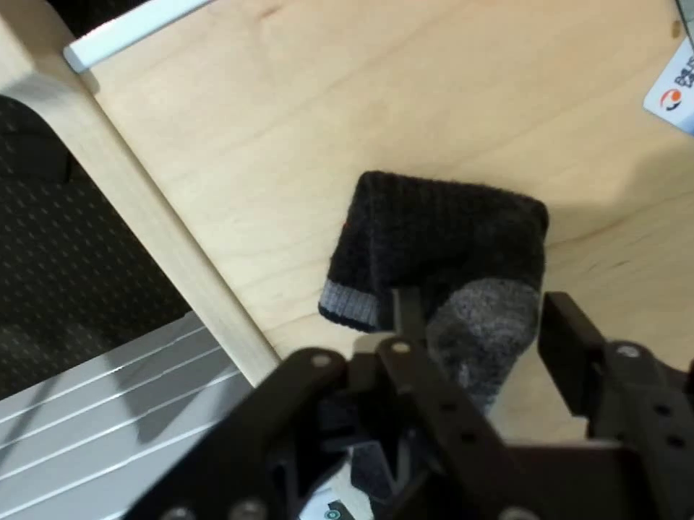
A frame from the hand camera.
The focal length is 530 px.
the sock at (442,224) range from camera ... 17.8 cm
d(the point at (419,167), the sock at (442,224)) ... 5.3 cm
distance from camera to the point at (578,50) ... 20.3 cm
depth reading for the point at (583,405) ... 13.2 cm
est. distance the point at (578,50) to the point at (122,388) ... 73.0 cm
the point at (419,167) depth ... 22.3 cm
